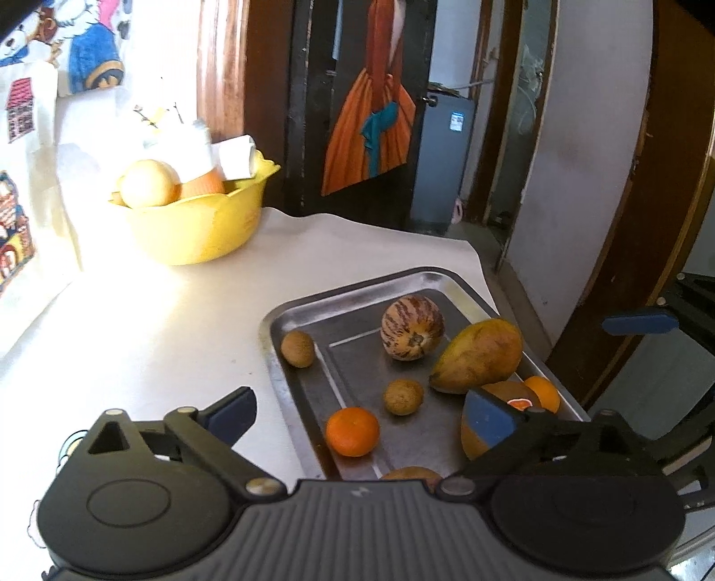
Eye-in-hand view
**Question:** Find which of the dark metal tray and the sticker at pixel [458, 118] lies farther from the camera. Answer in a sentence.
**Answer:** It's the sticker.

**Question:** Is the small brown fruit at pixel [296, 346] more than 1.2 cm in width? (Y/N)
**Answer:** Y

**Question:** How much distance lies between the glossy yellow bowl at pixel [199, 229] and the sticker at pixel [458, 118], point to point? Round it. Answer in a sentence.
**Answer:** It comes to 168 cm.

